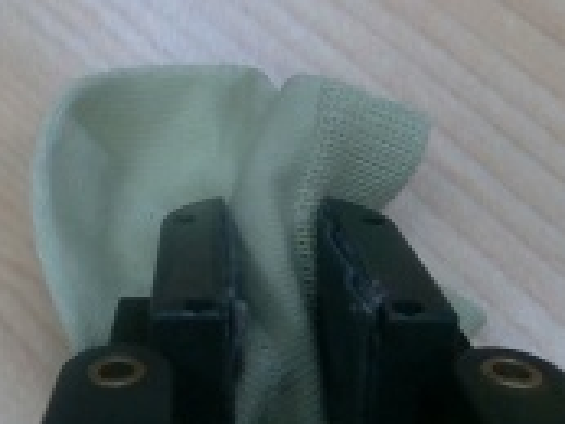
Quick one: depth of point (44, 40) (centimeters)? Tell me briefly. In camera coordinates, point (44, 40) has a depth of 12.6 centimeters.
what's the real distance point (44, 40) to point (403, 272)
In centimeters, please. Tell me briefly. The segment joining point (44, 40) and point (403, 272) has a length of 8.2 centimeters.
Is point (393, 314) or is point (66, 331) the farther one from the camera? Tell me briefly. When point (393, 314) and point (66, 331) are compared by camera distance, the farther is point (66, 331).
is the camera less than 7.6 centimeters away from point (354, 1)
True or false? false
